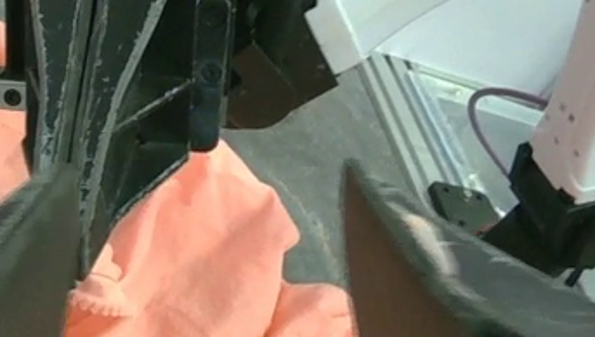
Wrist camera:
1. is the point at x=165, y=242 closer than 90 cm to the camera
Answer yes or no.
yes
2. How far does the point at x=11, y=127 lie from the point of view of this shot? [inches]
19
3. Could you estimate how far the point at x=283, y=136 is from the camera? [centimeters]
67
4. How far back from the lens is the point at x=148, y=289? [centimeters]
47
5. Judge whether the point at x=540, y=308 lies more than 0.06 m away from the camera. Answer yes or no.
yes
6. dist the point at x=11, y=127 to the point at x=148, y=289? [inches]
6
